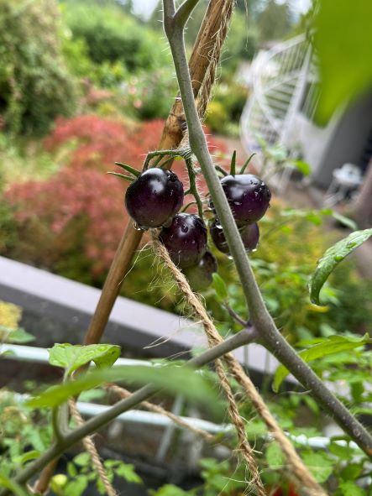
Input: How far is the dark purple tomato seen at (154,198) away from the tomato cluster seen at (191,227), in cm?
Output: About 3.0 centimetres, straight-line.
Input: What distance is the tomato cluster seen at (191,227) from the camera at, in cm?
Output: The camera is 39.1 centimetres from the tomato cluster seen at (191,227).
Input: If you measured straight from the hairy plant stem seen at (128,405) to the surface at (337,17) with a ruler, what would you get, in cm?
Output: 20.5 centimetres or so.
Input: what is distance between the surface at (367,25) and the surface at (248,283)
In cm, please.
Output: The distance is about 17.2 centimetres.
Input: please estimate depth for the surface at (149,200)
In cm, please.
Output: Its depth is about 37.3 centimetres.
